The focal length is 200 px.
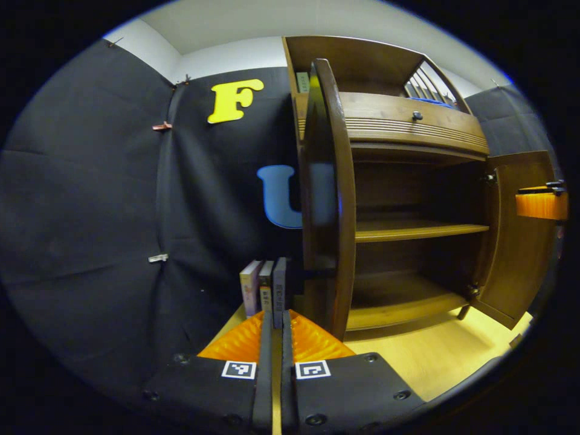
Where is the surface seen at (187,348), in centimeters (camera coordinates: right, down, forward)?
(-59.7, 89.8, 78.2)

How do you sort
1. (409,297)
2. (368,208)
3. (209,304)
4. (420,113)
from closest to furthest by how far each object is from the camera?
1. (420,113)
2. (409,297)
3. (368,208)
4. (209,304)

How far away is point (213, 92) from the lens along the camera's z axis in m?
0.812

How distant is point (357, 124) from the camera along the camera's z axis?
14.34 inches

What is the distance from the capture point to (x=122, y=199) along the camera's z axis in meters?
0.562

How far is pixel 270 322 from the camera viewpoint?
110 millimetres

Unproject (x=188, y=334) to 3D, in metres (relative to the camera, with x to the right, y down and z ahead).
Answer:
(-0.582, 0.787, 0.826)

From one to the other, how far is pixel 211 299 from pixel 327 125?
3.598 feet

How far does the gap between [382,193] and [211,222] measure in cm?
77.6

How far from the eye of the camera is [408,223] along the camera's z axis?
0.537 m

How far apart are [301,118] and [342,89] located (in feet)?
1.922

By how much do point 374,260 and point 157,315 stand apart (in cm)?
106.8

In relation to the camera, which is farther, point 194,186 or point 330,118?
point 194,186

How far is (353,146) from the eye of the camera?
1.238ft

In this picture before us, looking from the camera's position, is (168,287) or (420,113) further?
(168,287)

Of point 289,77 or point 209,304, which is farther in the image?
point 209,304

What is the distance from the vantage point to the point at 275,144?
818mm

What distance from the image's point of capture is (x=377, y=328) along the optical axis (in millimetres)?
474

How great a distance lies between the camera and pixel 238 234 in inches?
34.65

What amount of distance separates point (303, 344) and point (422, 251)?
0.909 metres

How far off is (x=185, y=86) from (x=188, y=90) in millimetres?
63

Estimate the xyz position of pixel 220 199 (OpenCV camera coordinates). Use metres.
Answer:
(-0.325, -0.096, 0.859)

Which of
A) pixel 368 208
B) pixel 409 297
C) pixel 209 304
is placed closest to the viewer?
pixel 409 297
